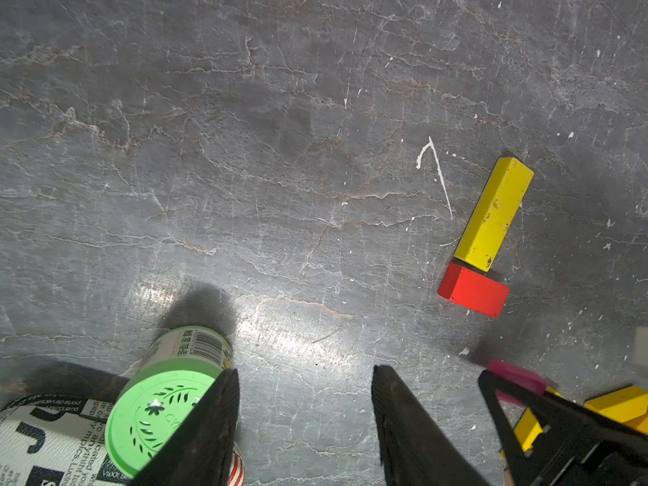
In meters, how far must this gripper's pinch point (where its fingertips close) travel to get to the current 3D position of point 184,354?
0.095

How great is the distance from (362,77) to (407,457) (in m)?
0.202

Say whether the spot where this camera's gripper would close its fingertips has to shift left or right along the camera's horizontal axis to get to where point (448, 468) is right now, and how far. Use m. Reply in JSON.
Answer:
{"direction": "right", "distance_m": 0.032}

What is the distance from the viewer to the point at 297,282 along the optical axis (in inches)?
8.19

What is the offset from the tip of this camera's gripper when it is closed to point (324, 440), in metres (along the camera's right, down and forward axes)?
(0.006, 0.115, 0.149)

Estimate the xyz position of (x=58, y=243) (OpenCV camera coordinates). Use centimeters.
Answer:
(-16.1, 0.0, 15.4)

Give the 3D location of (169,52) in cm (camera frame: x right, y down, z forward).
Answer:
(-9.3, -10.7, 15.3)

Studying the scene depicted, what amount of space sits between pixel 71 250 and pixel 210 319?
0.307 ft

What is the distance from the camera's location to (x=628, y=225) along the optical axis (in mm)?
316

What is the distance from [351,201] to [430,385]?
18.6cm

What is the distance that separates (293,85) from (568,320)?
0.361 meters

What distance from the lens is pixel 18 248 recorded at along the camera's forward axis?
5.84 inches

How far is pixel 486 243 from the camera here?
0.239 metres

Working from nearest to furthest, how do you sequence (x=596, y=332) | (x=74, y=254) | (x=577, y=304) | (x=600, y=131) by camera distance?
(x=74, y=254) < (x=600, y=131) < (x=577, y=304) < (x=596, y=332)

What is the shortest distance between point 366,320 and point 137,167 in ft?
0.649

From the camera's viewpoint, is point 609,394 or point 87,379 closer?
point 87,379

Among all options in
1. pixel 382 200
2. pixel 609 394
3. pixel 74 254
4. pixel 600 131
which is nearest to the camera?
pixel 74 254

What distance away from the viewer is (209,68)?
162 millimetres

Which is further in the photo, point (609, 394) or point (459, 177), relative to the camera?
point (609, 394)

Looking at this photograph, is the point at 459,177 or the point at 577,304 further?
the point at 577,304

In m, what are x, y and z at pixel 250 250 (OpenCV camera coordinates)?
(-0.053, 0.004, 0.192)

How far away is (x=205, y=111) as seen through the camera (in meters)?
0.166

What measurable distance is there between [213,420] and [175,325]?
137 millimetres

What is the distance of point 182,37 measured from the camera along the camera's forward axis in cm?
15.4

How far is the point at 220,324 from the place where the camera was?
0.642ft

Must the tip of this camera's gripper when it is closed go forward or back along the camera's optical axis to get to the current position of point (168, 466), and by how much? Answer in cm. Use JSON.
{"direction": "back", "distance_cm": 4.0}

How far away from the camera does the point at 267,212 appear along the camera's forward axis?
190 millimetres
